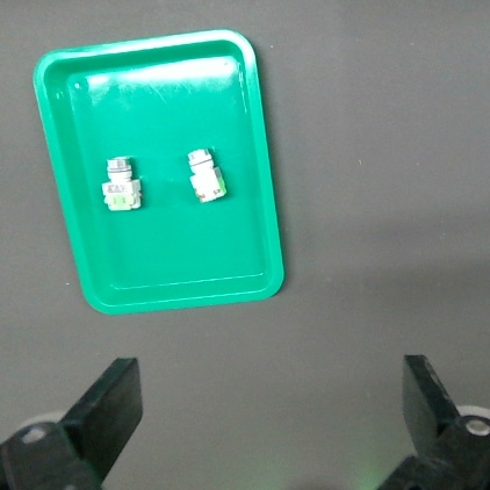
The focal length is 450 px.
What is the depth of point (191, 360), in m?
0.637
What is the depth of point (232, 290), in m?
0.585
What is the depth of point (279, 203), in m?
0.582
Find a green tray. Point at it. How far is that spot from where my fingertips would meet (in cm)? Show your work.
Where the fingertips would meet: at (273, 386), depth ≈ 16.4 cm
Green tray: at (157, 100), depth ≈ 55.3 cm
Ahead = object depth - fingertip depth = 55.3 - 16.4 = 38.9 cm
Right of the fingertips ≈ -16.8 cm
Down from the fingertips ≈ -20.5 cm
Total distance = √(ahead² + right² + down²) = √(38.9² + (-16.8)² + (-20.5)²) = 47.1 cm
